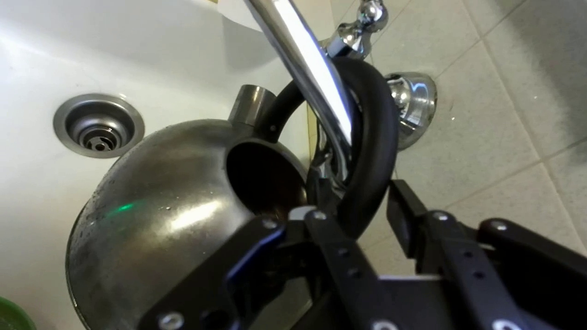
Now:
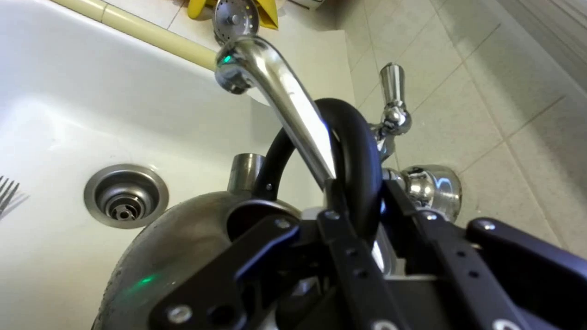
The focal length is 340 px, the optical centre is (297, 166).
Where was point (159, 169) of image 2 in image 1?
[130, 98]
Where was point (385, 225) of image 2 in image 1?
moved
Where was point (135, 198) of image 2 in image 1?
[109, 129]
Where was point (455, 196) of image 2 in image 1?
[431, 101]
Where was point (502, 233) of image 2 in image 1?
on the gripper
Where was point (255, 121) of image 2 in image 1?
[229, 43]
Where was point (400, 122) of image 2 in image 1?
[376, 17]
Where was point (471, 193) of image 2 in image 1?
[446, 95]
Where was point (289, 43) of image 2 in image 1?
out of view
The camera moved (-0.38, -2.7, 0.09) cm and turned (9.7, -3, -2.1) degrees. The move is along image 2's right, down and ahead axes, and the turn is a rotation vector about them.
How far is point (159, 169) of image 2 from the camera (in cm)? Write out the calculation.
Match in image 1: (130, 98)
Lens distortion: small
Without the rotation = (130, 98) rotated by (-9.7, 3, 2.1) degrees = (156, 152)
Parallax in y = 152 − 169 = -17 px
Pixels from centre = 152 − 166 = -14 px
Depth = (focal length × move down − pixels from centre × move ahead) / parallax = (340 × (-2.7) − (-14) × 0.09) / (-17) = (-918 − (-1.26)) / (-17) = -916.74 / (-17) = 53.9 cm
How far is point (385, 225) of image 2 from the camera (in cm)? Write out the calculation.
Match in image 1: it moved, so can't triangulate
Estimated depth ≈ 15.6 cm
